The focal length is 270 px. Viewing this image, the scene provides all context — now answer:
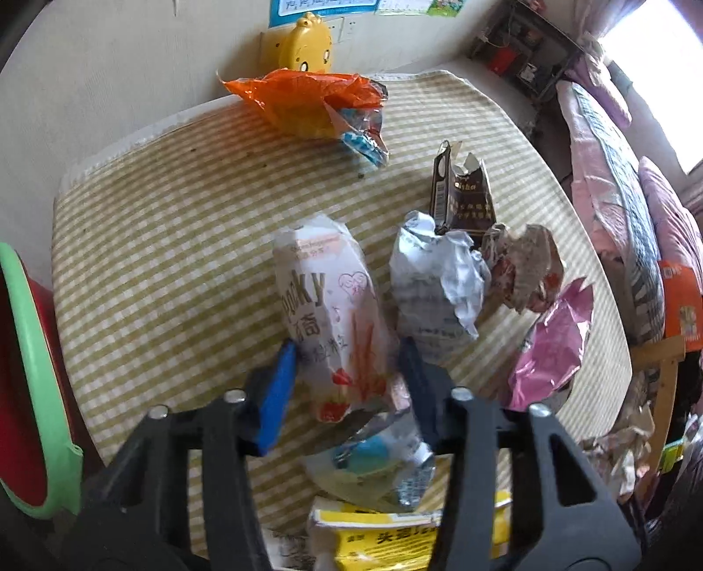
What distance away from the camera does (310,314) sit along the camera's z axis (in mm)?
109

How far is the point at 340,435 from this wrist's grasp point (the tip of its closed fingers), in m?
0.05

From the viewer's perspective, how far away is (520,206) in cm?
22.8

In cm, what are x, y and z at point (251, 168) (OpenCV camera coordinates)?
(-6.9, -7.5, 17.0)

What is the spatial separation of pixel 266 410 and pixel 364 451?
5.6cm

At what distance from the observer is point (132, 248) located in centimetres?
13.2

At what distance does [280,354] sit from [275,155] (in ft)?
0.47

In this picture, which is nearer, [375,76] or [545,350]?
[545,350]

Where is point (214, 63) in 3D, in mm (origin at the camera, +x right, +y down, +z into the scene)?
(-248, -389, 333)

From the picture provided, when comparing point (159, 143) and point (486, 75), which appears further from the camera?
point (486, 75)

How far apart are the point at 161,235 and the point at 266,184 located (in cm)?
7.8

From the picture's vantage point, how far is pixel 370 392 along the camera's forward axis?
11.3cm

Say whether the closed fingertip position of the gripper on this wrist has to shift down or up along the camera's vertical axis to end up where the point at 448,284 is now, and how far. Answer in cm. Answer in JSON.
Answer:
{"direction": "up", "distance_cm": 3.1}

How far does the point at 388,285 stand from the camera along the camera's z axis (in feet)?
0.55

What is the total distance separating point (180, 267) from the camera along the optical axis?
0.14 metres

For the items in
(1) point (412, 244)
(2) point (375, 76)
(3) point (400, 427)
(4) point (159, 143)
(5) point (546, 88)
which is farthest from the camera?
(5) point (546, 88)

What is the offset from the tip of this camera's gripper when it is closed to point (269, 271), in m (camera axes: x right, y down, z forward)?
(-0.046, -0.037, 0.021)

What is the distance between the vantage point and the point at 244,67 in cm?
39.7

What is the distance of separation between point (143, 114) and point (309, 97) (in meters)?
0.38

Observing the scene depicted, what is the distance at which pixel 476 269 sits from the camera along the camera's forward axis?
4.78 inches

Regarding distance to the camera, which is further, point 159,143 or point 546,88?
point 546,88

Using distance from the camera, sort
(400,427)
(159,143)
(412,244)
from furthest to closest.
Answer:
(159,143) → (412,244) → (400,427)

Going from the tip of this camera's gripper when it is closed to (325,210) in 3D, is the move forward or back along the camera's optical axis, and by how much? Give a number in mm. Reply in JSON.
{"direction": "forward", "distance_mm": 42}

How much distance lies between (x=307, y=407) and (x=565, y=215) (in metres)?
0.35

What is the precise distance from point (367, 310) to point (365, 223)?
7.9cm

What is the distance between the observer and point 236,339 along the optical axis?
0.442 feet

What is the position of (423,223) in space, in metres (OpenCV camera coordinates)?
(0.041, -0.029, 0.146)
